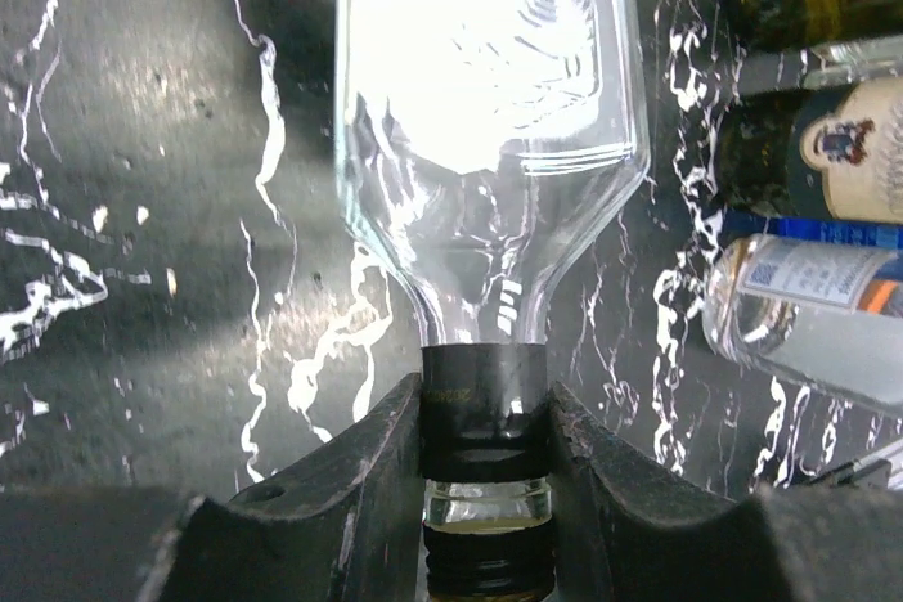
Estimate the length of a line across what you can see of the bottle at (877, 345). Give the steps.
Actual size ~ 8.4 cm
Edge pixels: (870, 406), (890, 249)
Size in pixels = sqrt((890 - 870)**2 + (406 - 249)**2) = 158 px
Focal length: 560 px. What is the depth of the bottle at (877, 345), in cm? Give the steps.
Distance = focal length * actual size / size in pixels = 560 * 8.4 / 158 = 29.8 cm
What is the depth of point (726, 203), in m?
0.352
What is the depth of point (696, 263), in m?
0.349
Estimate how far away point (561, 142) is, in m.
0.120
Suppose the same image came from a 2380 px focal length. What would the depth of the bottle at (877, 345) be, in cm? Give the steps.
Distance = focal length * actual size / size in pixels = 2380 * 8.4 / 158 = 126.5 cm
